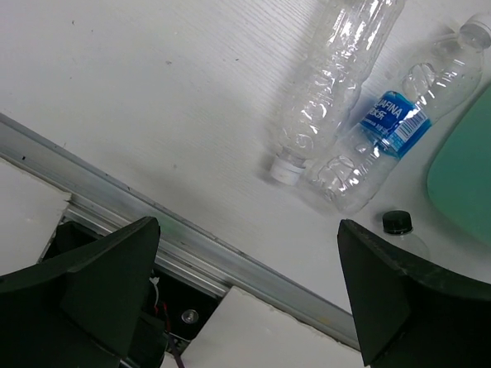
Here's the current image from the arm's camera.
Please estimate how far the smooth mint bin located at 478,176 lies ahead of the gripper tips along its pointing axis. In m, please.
approx. 0.118 m
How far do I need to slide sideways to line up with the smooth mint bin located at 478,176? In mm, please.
210 mm to the right
